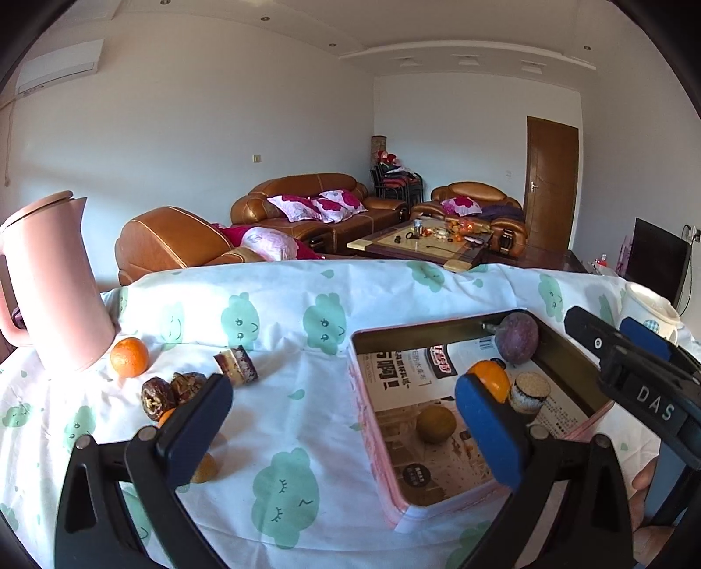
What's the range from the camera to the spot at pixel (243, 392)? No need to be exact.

Around 212mm.

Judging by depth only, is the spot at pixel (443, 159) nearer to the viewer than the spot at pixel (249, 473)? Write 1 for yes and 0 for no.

0

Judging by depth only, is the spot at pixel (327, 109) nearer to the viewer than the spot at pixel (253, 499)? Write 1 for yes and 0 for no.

0

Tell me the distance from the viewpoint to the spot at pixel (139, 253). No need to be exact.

1095mm from the camera.

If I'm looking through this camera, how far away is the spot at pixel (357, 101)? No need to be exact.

It's 3463mm away.

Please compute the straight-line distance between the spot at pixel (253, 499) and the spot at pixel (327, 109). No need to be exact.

~4021mm

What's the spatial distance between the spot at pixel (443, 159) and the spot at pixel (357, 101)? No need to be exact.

Around 1684mm.

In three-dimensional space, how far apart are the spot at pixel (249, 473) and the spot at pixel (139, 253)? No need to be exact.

I'd say 1424mm.

